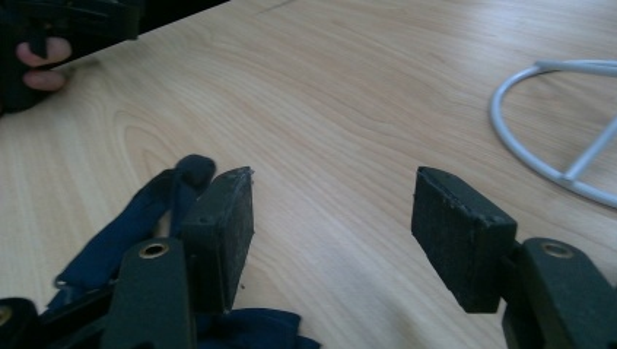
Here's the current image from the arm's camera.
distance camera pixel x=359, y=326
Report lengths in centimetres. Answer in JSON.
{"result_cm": 12.4}

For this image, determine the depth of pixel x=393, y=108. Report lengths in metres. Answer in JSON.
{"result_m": 0.215}

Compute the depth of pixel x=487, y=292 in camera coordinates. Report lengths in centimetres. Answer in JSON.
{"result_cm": 7.3}

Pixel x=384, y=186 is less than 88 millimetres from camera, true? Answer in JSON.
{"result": false}

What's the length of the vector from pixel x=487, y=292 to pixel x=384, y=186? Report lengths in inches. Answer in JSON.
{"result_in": 3.9}

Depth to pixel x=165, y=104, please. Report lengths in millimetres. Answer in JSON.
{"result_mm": 253}

